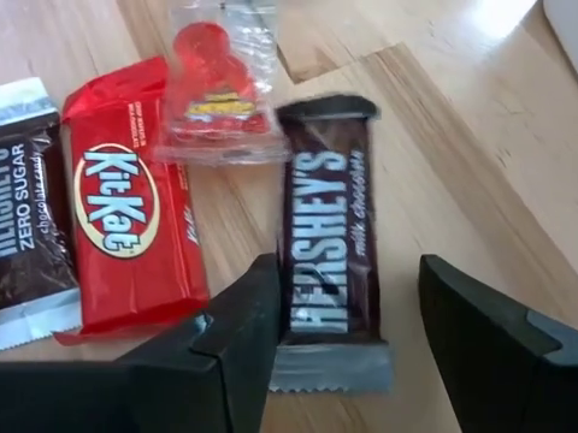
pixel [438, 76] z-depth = 12.7 cm
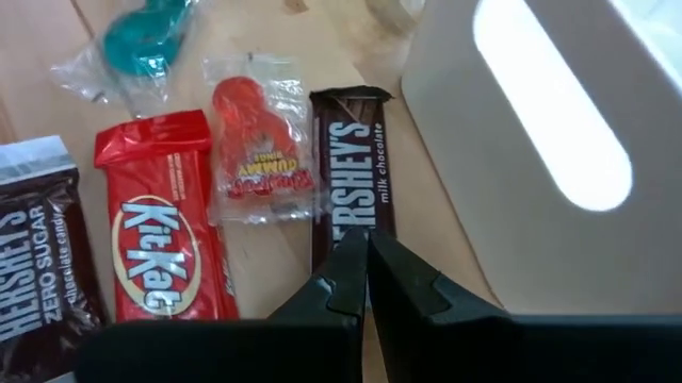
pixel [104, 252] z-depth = 10.7 cm
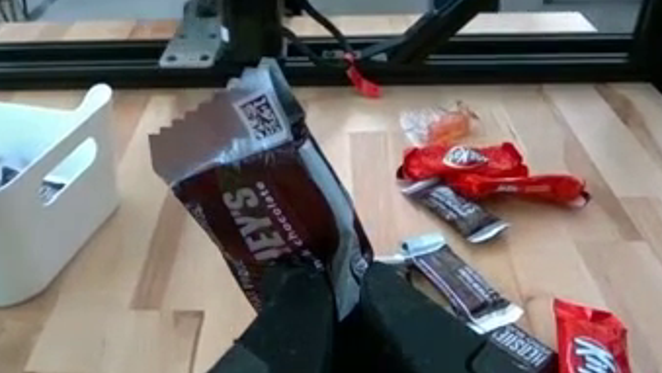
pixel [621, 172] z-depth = 47.3 cm
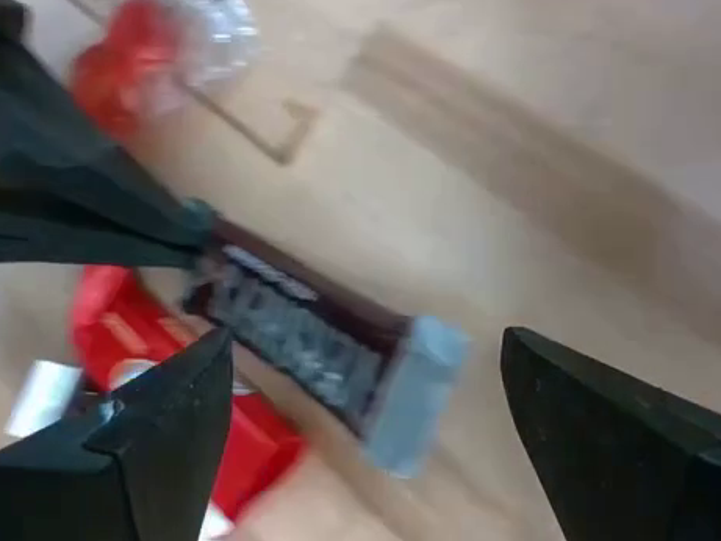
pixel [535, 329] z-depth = 11.4 cm
